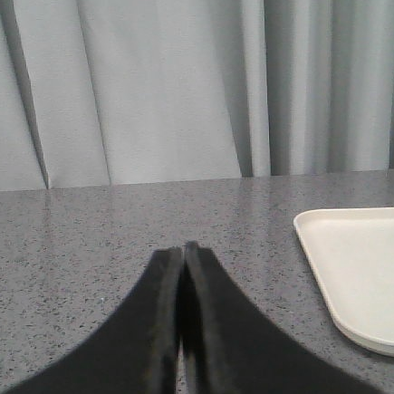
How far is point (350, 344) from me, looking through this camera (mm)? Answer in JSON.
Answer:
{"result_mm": 278}
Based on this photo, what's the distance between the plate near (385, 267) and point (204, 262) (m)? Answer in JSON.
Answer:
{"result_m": 0.30}
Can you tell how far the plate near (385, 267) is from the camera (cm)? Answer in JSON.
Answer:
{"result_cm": 37}
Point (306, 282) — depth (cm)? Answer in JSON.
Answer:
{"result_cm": 35}
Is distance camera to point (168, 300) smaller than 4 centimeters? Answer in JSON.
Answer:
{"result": false}
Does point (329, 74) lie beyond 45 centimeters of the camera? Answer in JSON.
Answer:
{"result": true}
